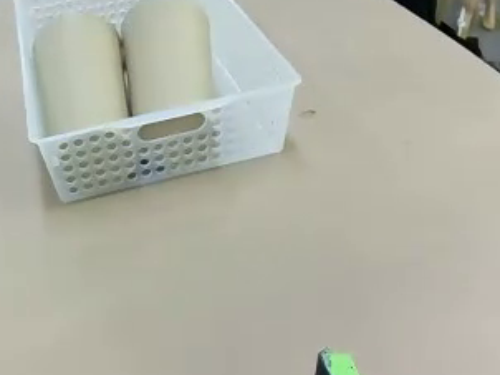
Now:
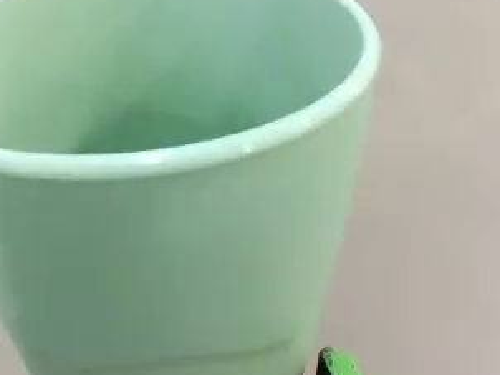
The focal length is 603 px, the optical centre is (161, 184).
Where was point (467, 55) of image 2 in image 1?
[404, 92]
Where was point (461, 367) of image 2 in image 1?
[425, 333]
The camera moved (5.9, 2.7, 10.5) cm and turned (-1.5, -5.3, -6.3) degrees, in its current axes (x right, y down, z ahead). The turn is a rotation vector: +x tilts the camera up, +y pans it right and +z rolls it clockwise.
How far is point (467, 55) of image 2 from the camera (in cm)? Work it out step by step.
Match in image 1: (404, 92)
Lens distortion: too large to triangulate
Estimated depth ≈ 42.6 cm
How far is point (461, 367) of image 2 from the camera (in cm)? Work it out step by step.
Match in image 1: (425, 333)
Lens distortion: too large to triangulate
Estimated depth ≈ 21.7 cm
